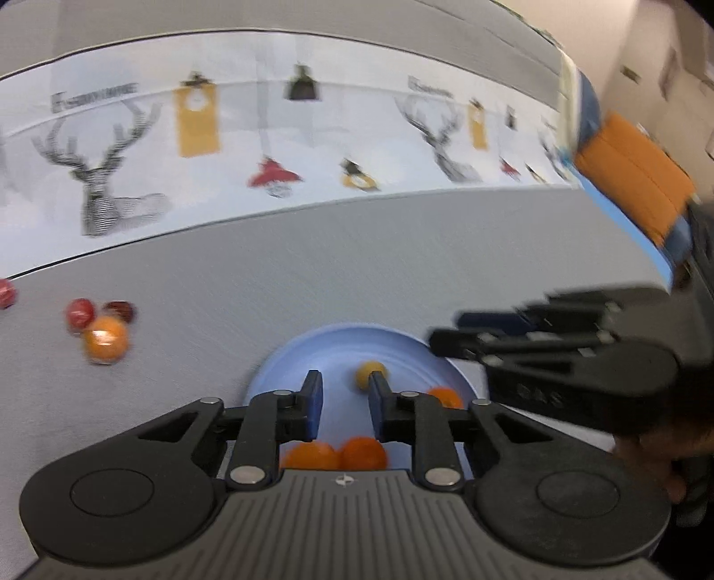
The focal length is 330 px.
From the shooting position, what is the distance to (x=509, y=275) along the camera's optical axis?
44.1 cm

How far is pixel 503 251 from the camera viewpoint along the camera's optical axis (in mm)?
480

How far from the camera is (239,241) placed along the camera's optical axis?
366 millimetres

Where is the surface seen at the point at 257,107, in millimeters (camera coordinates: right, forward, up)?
(-134, 426, 286)

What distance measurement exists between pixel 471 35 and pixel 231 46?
552 millimetres

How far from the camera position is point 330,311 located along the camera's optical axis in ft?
1.076

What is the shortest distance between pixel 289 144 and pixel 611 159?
1314mm

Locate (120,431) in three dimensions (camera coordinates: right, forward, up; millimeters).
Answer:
(-174, 196, -102)

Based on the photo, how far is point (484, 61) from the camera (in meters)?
0.607

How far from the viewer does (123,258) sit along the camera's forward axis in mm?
307

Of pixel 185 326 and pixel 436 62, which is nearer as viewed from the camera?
pixel 185 326

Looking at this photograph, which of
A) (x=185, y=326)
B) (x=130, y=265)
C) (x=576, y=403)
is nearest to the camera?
(x=576, y=403)

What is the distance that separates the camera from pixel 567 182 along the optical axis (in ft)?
2.963

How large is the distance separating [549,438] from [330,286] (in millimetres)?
295

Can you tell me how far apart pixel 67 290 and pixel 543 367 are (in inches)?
15.89

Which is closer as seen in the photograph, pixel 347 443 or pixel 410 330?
pixel 347 443

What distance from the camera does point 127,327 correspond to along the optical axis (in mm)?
258

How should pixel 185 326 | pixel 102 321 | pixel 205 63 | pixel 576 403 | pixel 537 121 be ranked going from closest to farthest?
pixel 576 403, pixel 102 321, pixel 185 326, pixel 205 63, pixel 537 121

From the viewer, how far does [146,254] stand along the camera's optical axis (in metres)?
0.319

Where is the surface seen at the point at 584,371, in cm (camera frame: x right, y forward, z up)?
(8.6, 9.6, -2.7)

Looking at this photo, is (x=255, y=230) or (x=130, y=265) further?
(x=255, y=230)

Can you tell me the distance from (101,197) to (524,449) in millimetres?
486

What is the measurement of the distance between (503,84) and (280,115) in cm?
63.1
